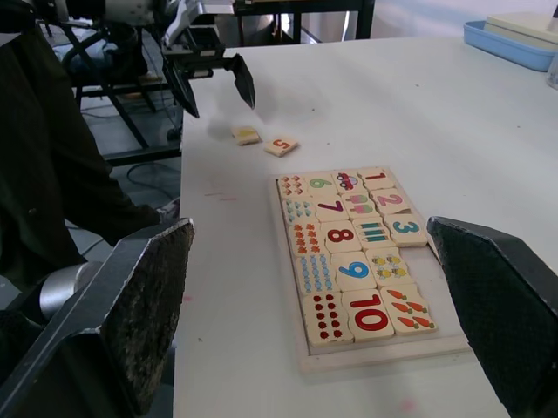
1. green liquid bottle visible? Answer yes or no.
no
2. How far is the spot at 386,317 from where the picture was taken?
21.9cm
